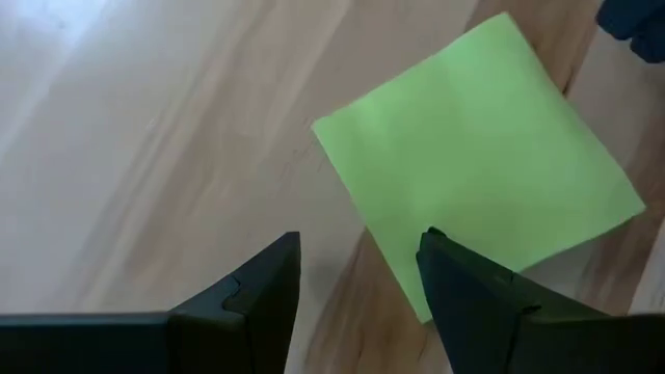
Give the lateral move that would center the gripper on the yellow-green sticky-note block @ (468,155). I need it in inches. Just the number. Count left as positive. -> -1.3
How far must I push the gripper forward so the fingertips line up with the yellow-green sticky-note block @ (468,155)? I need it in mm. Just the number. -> 10
